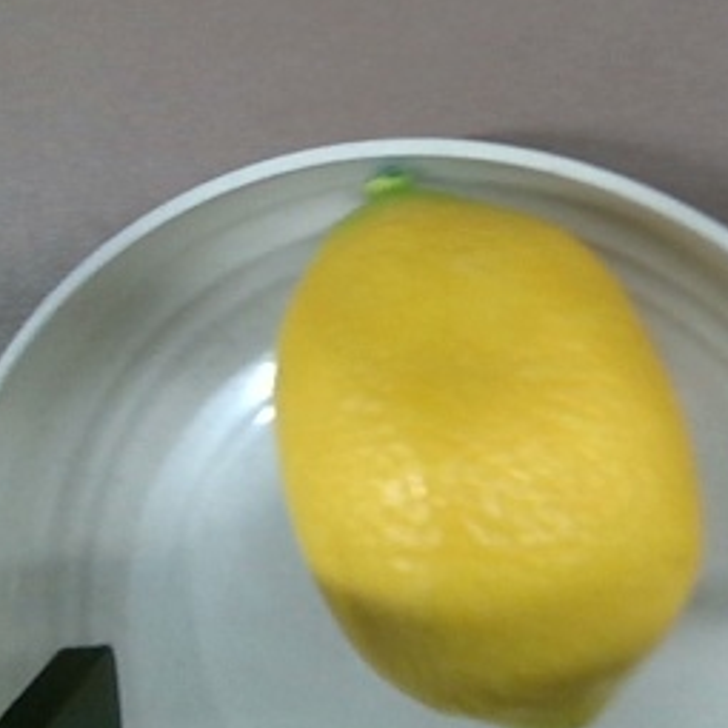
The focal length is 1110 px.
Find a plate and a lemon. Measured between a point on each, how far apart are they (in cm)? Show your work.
Plate: pixel (109, 509), depth ≈ 23.4 cm
Lemon: pixel (486, 438), depth ≈ 15.6 cm
Difference in the image plane ≈ 8.7 cm
Depth difference = 23.4 - 15.6 = 7.8 cm
Straight-line distance = √(difference in the image plane² + depth difference²) = √(8.7² + 7.8²) = 11.7 cm
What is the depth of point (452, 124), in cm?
22.4
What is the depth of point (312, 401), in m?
0.17
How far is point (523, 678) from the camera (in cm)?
15.9
